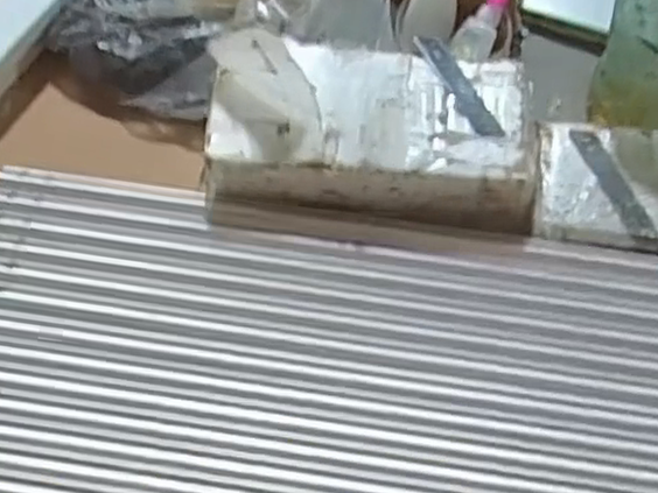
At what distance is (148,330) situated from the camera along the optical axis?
1.886 feet

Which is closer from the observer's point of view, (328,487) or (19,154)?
(328,487)

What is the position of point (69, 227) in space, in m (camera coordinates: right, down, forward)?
(-0.182, -0.013, 0.594)

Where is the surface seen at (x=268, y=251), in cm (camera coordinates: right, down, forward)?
(-4.2, 0.3, 58.4)

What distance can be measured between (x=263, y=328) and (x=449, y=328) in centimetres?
13.1

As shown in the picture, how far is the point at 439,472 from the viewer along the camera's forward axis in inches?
21.62

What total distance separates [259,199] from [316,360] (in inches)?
4.67

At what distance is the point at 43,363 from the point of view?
0.561m

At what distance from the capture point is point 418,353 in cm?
57.4

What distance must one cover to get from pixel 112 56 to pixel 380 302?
1.011 feet

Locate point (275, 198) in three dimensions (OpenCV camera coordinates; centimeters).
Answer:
(-3.7, -3.3, 57.9)

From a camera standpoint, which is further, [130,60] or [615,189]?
[130,60]

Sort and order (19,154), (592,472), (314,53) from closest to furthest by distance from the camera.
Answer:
(592,472), (314,53), (19,154)

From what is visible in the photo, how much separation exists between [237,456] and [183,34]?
34.4cm

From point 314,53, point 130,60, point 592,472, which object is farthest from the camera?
point 130,60

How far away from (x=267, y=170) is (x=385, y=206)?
8.4 cm

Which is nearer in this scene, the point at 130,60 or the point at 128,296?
the point at 128,296

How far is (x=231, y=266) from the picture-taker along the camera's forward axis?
58.3cm

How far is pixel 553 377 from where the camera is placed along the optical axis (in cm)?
56.3

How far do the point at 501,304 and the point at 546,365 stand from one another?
0.171 feet

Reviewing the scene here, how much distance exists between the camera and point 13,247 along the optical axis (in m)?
0.590

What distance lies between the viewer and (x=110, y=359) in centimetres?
56.7

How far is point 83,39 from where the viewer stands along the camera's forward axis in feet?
2.277
